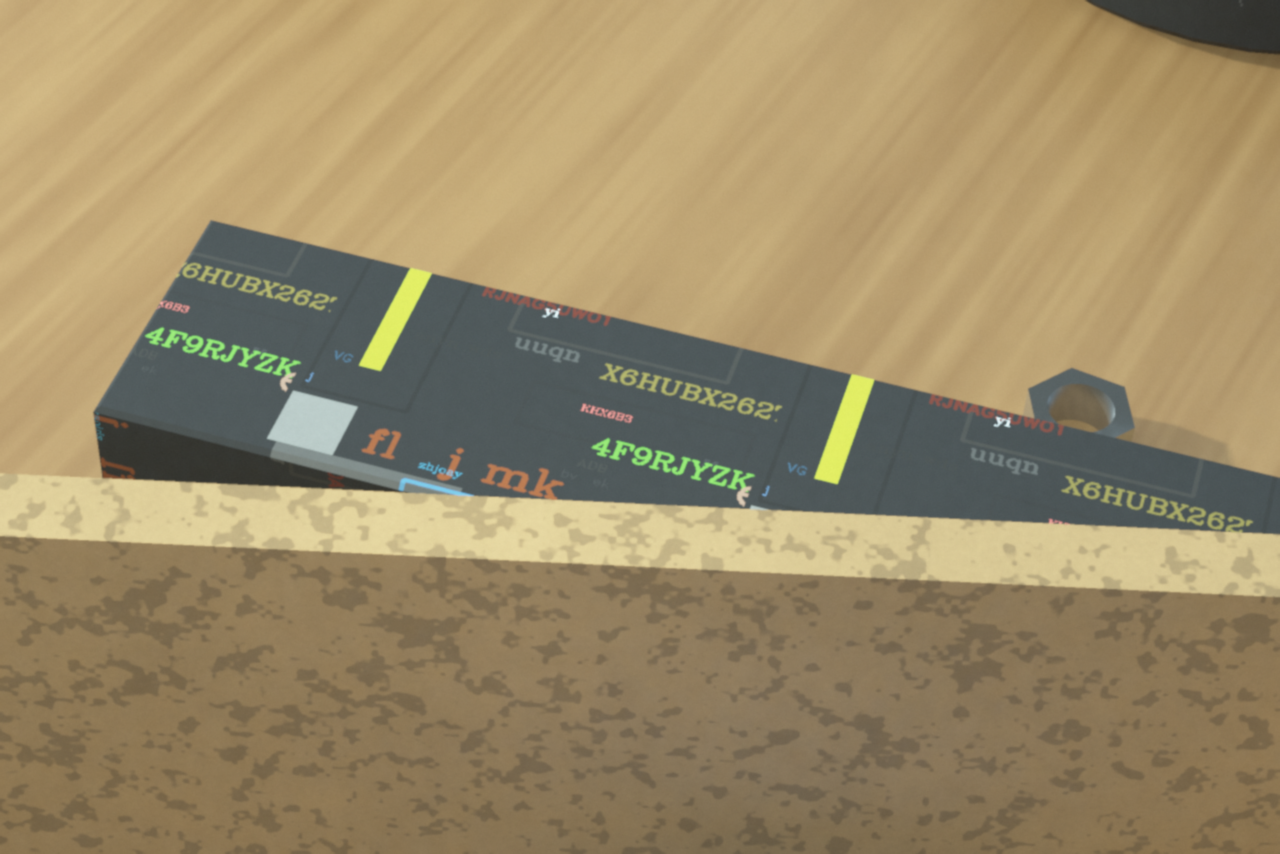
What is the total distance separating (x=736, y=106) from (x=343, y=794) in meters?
0.188

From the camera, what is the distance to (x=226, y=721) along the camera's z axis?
1.249 feet

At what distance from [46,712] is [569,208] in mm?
166

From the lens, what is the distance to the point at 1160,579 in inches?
14.08

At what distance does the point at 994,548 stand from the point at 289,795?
0.103 meters

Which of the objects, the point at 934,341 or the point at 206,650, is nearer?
the point at 206,650

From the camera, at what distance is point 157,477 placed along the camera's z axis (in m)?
0.429

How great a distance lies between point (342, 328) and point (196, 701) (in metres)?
0.078

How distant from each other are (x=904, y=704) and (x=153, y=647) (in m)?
0.096

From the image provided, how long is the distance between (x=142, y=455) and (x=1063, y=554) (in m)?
0.143

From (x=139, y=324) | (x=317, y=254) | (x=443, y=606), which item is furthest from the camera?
(x=139, y=324)

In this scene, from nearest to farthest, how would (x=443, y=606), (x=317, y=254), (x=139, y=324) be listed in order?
(x=443, y=606) → (x=317, y=254) → (x=139, y=324)

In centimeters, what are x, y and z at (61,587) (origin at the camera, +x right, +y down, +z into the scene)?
(-7.2, 2.0, 36.2)

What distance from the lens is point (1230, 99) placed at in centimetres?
54.0

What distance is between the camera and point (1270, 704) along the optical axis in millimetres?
372

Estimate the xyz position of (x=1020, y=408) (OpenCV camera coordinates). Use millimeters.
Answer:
(63, -3, 483)

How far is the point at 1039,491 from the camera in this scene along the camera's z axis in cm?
41.8

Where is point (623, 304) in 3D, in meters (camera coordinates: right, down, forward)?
(-0.003, -0.021, 0.496)

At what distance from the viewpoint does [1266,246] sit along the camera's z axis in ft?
1.682

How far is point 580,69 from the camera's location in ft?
1.769

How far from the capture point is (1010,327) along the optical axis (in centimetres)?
49.6

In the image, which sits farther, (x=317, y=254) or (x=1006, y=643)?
(x=317, y=254)
